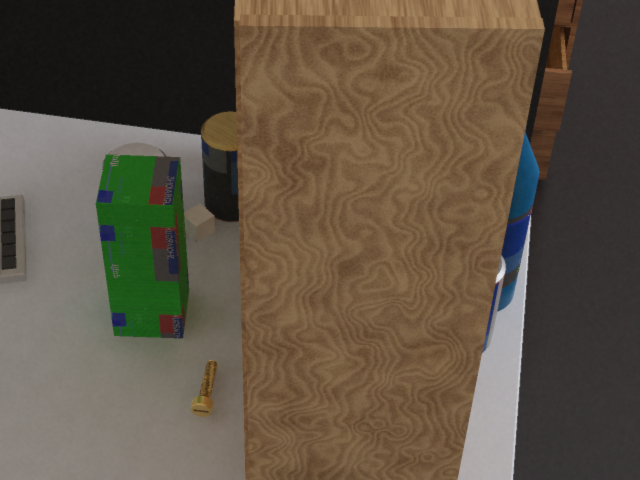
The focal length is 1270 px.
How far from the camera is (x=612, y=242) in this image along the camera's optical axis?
2583 mm

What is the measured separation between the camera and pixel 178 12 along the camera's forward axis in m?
1.83

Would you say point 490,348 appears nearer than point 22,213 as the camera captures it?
Yes

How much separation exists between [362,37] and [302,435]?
0.43m

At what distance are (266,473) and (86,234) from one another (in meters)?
0.46

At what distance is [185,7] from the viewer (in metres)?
1.82

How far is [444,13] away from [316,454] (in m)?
0.47

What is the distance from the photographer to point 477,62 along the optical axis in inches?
31.90

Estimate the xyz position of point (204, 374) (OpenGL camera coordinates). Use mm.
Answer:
(-121, -141, -1330)

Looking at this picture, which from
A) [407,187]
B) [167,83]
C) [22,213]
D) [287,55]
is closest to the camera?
[287,55]

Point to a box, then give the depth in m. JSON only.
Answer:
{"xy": [144, 245], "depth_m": 1.275}

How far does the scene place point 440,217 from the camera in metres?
0.91

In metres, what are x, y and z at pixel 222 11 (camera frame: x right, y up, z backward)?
(-0.139, 0.326, -1.813)

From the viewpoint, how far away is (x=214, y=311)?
140.9 centimetres

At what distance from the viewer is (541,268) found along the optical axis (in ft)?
8.29

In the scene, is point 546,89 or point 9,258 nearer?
point 9,258

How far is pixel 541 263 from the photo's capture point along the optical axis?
2537mm

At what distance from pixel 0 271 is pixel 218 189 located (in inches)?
10.30
